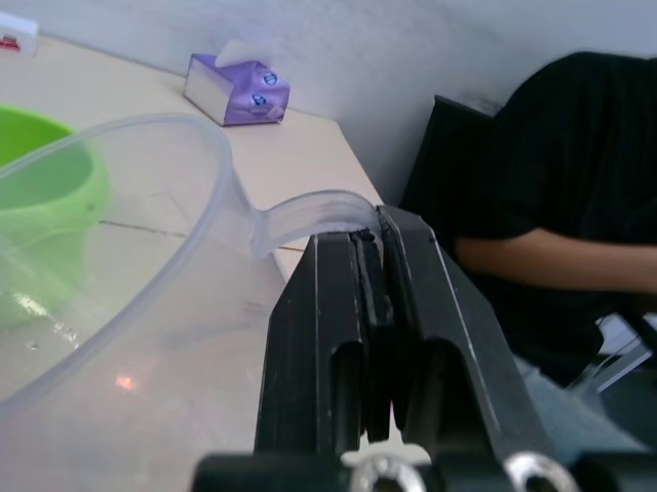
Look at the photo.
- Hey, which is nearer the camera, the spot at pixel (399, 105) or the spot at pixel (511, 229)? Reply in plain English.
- Measured from the camera, the closer of the spot at pixel (399, 105) and the spot at pixel (511, 229) is the spot at pixel (511, 229).
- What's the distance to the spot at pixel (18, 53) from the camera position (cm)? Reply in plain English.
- In camera coordinates, the spot at pixel (18, 53) has a depth of 48.0 centimeters.
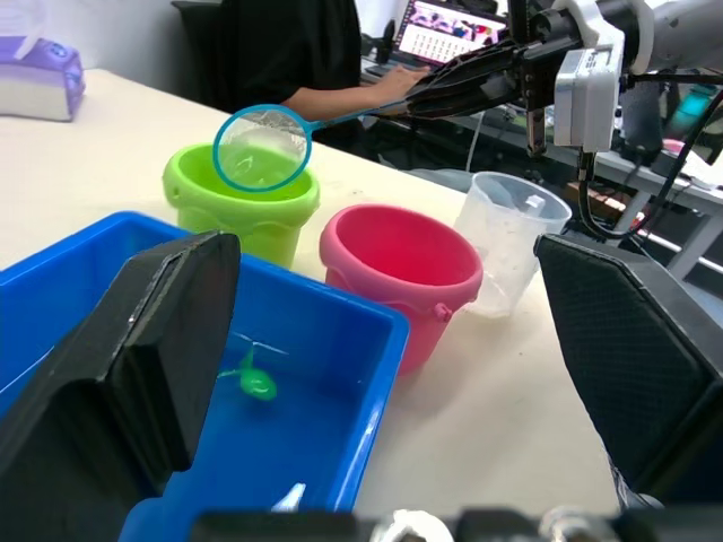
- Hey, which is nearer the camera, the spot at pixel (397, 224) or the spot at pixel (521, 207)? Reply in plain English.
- Measured from the camera, the closer of the spot at pixel (397, 224) and the spot at pixel (521, 207) is the spot at pixel (397, 224).
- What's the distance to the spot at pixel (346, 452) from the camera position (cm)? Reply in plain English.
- In camera coordinates, the spot at pixel (346, 452) has a depth of 17.9 centimeters.
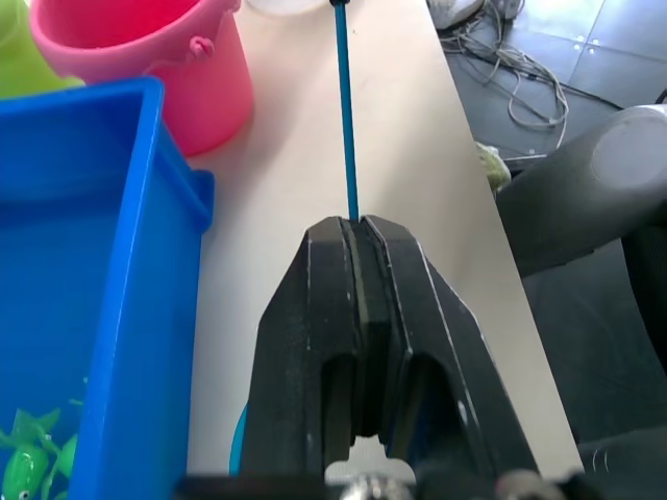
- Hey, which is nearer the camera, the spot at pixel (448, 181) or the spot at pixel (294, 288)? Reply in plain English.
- Measured from the camera, the closer of the spot at pixel (448, 181) and the spot at pixel (294, 288) is the spot at pixel (294, 288).
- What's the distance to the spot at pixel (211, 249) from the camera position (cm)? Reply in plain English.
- In camera coordinates, the spot at pixel (211, 249) has a depth of 25.5 centimeters.
